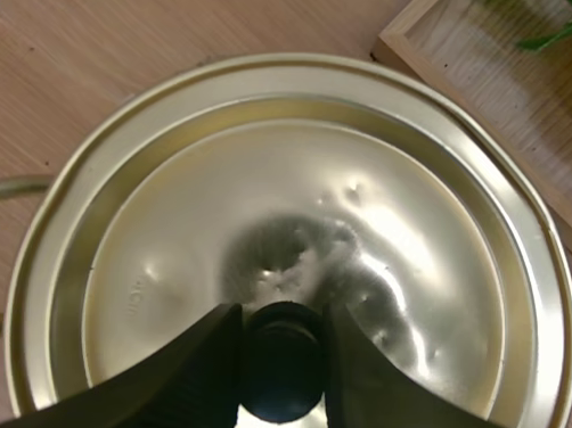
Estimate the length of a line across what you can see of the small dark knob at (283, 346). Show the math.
True size: about 3.1 cm
Edge pixels: (283, 302), (283, 422)
Apparent size = 422 - 302 = 120 px
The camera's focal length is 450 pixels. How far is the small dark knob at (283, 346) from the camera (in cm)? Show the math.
Distance from the camera = focal length * true size / apparent size = 450 * 3.1 / 120 = 11.6 cm
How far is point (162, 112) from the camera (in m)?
0.131
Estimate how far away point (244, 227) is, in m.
0.141
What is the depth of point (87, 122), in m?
0.213
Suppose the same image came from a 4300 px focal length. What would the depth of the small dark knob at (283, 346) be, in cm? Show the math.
Distance from the camera = focal length * true size / apparent size = 4300 * 3.1 / 120 = 111.1 cm
